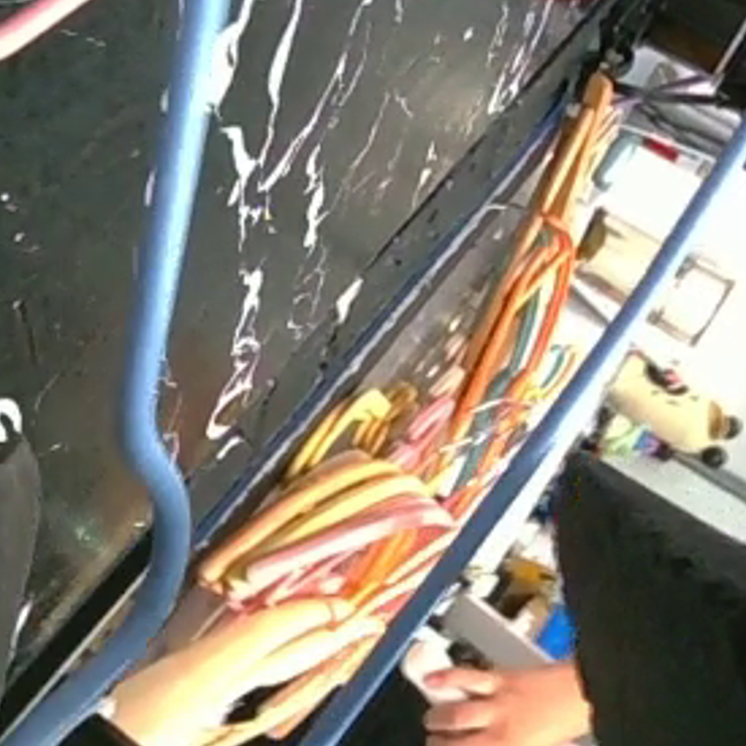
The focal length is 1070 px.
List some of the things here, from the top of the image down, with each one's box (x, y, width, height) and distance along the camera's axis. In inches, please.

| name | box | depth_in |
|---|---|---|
| pink cable | [404, 396, 49, 52] | 26.9 |
| pink cable | [239, 499, 214, 92] | 19.5 |
| pink cable | [255, 548, 103, 57] | 20.1 |

